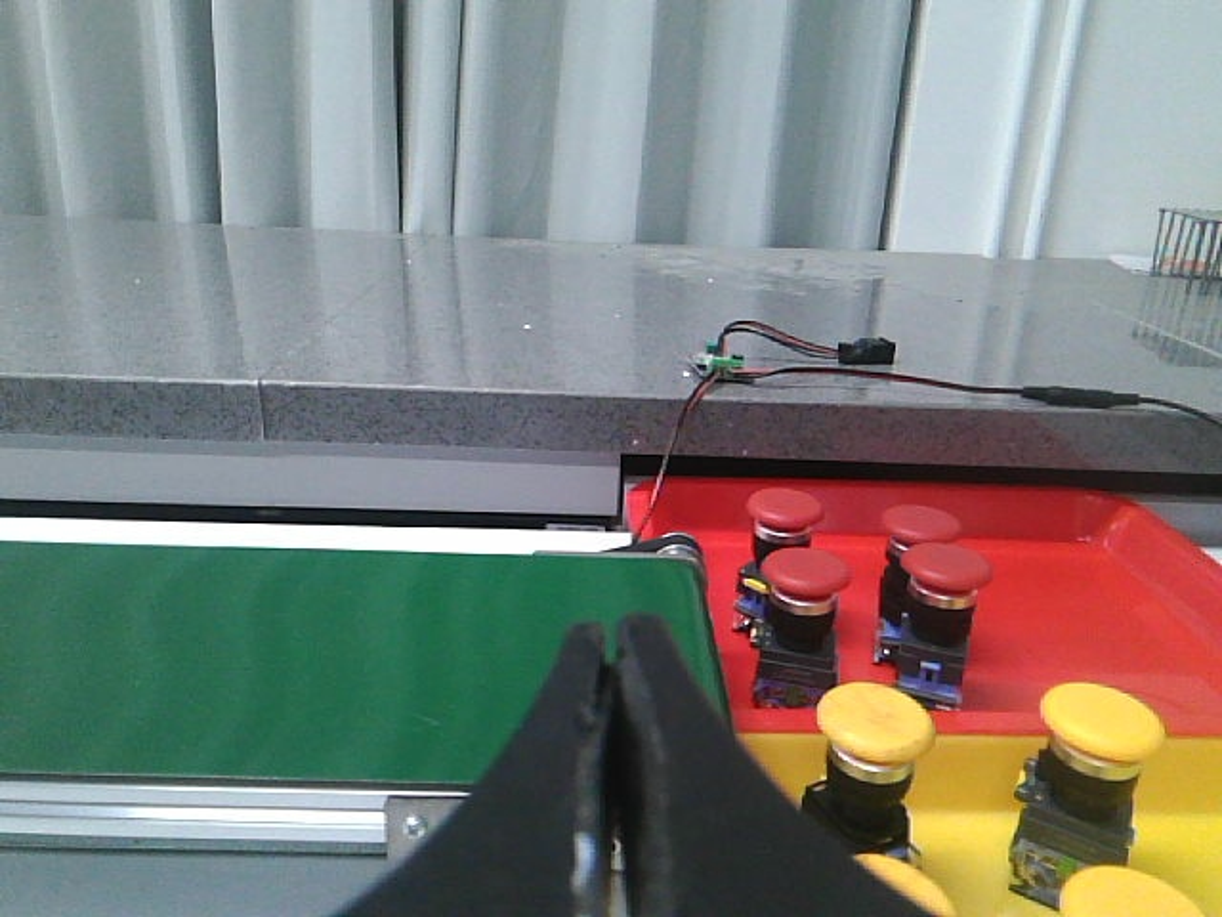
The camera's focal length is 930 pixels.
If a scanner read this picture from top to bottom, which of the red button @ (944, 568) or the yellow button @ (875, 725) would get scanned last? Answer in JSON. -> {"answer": "the yellow button"}
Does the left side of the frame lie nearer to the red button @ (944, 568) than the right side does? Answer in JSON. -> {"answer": "no"}
